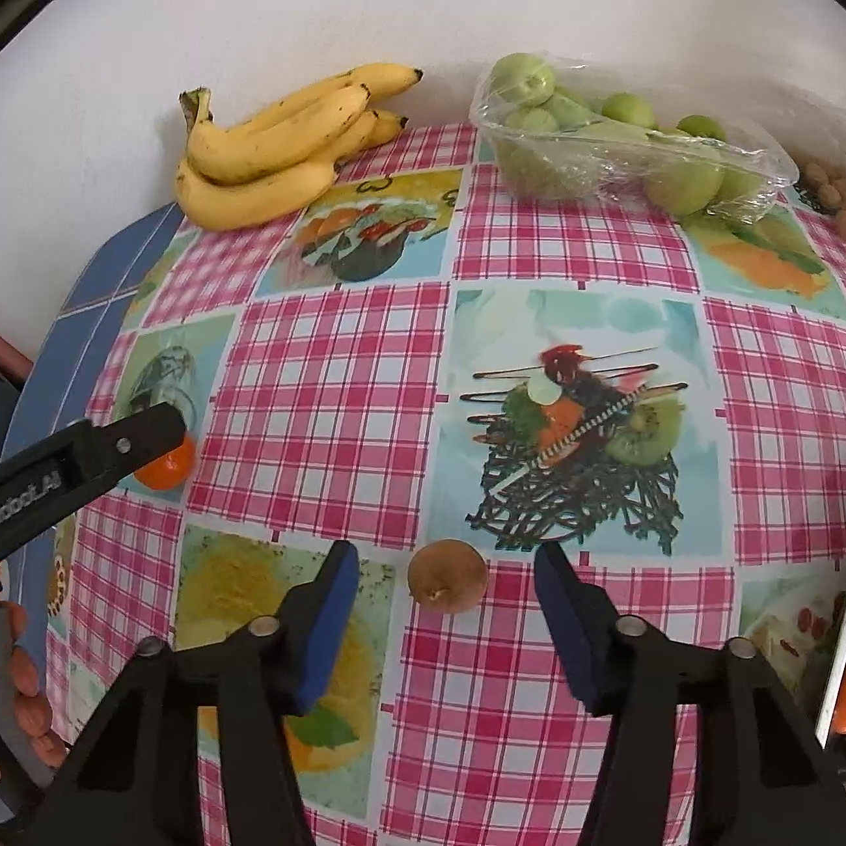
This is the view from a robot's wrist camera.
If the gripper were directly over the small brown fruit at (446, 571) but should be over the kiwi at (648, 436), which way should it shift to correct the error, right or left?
Right
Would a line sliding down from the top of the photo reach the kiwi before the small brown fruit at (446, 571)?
Yes
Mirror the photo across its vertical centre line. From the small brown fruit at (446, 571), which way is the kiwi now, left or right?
Left
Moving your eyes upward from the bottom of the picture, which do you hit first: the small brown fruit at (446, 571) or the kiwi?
The small brown fruit
